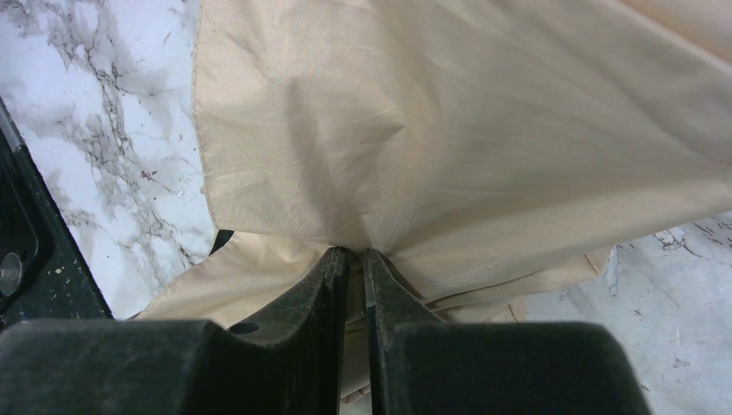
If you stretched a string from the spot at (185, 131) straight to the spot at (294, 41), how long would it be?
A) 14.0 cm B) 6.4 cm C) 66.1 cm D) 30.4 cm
A
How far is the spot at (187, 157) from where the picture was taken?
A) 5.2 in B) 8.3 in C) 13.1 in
B
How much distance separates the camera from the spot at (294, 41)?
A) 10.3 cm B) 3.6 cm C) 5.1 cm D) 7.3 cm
A
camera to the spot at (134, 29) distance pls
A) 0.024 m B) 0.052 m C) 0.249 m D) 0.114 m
C
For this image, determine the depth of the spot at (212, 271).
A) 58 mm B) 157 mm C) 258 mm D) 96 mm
B
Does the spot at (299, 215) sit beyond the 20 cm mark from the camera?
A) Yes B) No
B
